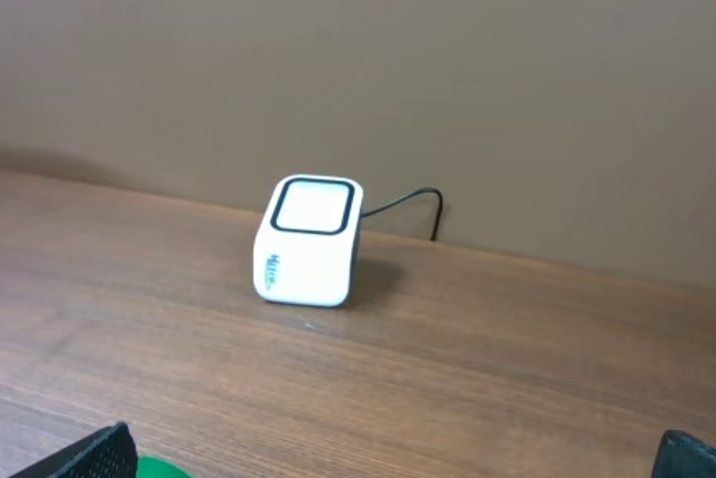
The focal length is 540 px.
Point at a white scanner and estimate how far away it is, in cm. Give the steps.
Position in the image: (305, 249)
Opposite edges: (257, 234), (357, 245)
Span in the image = sqrt((357 - 257)**2 + (245 - 234)**2) = 101 px
Physical span ~ 9.2 cm
Distance from the camera = focal length * physical span / span in the image = 540 * 9.2 / 101 = 49.2 cm
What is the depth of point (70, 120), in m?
0.73
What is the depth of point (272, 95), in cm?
63.4
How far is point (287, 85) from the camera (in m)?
0.62
